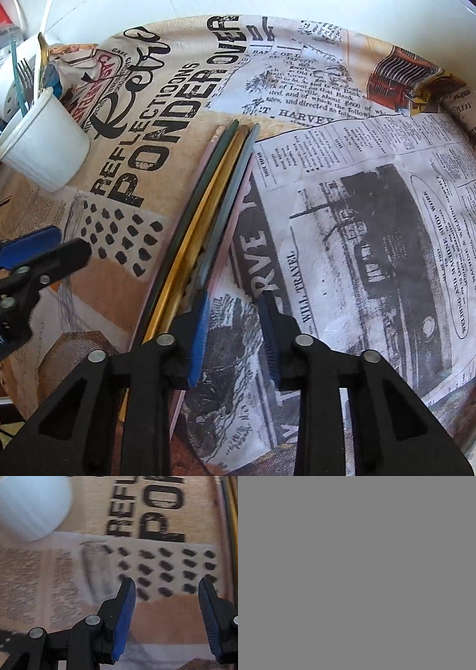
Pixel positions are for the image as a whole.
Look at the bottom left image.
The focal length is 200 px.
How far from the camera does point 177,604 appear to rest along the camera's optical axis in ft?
0.484

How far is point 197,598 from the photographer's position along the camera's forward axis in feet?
0.480

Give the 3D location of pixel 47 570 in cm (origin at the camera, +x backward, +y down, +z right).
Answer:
(-16.4, 0.0, -6.3)

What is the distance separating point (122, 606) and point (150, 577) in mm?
61

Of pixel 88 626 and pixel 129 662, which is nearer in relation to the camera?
pixel 88 626

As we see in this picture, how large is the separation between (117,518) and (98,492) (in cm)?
3.6

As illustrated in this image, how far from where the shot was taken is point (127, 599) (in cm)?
11.0

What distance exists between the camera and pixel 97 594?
155 millimetres

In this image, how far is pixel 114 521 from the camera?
16.8cm

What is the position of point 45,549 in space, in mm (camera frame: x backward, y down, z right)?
(-168, -18, -67)

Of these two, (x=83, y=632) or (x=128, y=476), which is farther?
(x=128, y=476)

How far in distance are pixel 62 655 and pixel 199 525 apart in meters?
0.149

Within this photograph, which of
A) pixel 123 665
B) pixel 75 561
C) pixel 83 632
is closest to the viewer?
pixel 83 632

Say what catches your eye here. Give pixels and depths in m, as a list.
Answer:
- newspaper-print cloth [116, 506]: 0.171 m
- white cup [18, 478]: 0.096 m

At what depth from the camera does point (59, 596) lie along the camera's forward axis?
0.517 ft

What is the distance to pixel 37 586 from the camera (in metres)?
0.161

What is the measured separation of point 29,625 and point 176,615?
0.403 feet

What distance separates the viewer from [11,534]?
17.5 centimetres
